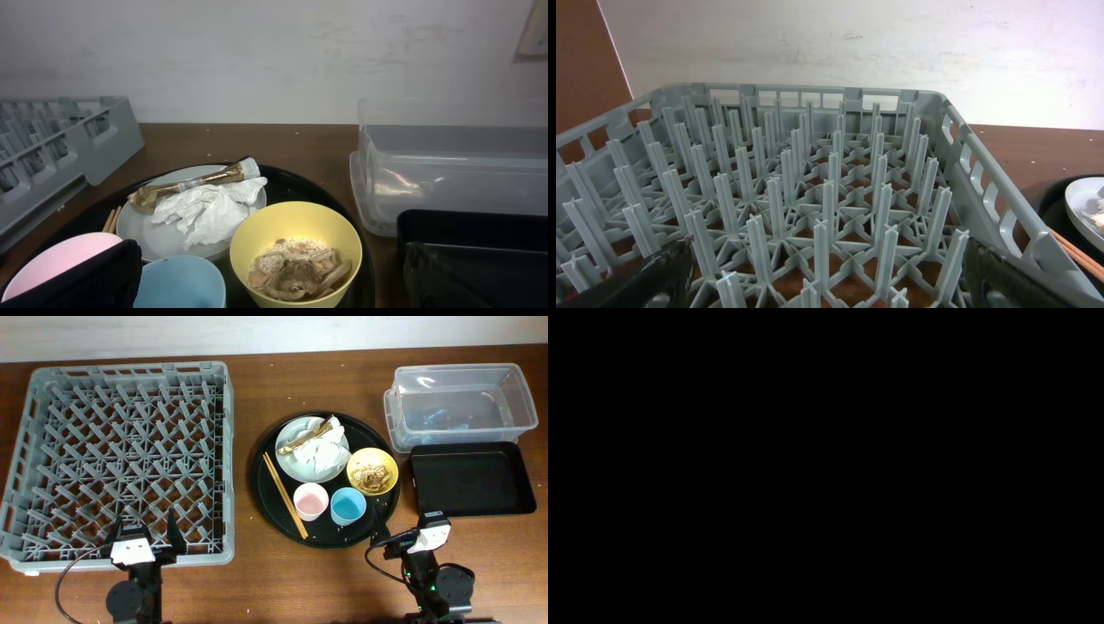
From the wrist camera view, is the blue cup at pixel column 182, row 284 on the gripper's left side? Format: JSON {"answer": true}
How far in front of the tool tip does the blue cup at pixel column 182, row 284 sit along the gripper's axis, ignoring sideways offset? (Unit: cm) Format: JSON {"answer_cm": 7.8}
